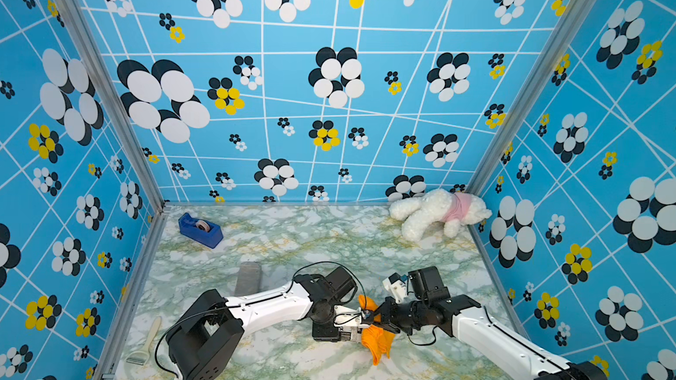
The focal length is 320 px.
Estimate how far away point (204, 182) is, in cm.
119.5
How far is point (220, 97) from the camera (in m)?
0.953
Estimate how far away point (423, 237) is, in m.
1.103
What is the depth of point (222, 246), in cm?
109.6
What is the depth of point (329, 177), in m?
1.189
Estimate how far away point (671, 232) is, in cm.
58.5
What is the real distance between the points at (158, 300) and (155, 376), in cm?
22.5
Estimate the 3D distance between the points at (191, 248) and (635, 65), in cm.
119.4
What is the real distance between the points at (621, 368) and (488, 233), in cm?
53.1
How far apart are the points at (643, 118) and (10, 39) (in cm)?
124.5
